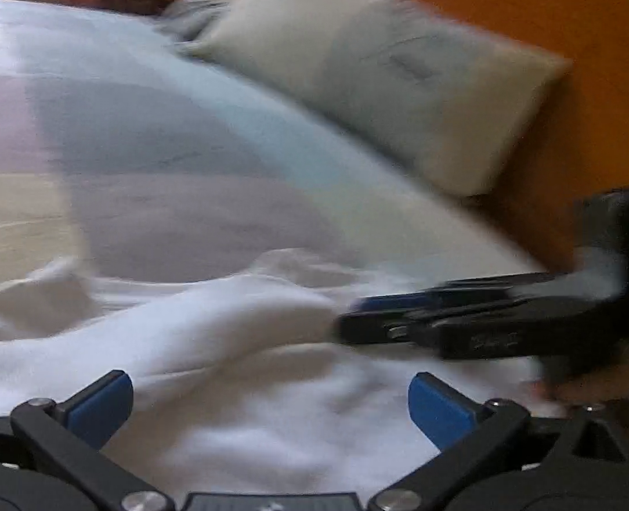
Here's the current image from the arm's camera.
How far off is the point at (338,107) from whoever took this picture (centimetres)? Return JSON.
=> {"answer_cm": 74.2}
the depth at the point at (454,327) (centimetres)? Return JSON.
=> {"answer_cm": 18.6}
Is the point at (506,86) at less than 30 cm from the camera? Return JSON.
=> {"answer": false}
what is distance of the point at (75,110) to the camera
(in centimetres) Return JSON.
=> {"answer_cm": 35.9}
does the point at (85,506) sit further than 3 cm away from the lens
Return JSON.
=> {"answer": true}
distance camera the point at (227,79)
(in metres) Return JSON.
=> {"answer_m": 0.726}
